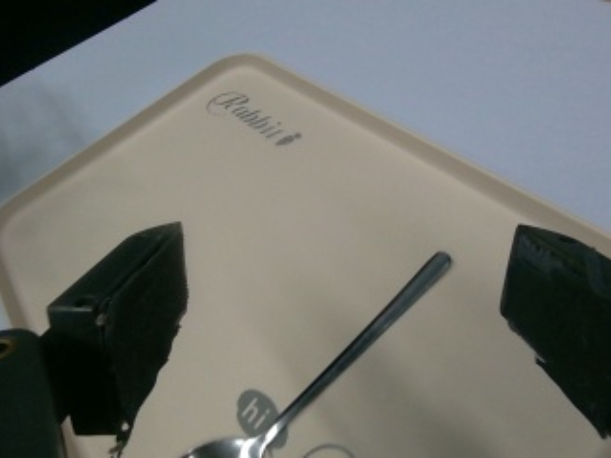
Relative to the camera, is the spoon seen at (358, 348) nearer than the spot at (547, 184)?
Yes
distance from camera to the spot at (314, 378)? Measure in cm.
~20.2 cm
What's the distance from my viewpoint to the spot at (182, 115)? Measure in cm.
~35.2 cm
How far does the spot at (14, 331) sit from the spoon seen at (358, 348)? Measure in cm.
~16.5 cm
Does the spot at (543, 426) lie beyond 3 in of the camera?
Yes
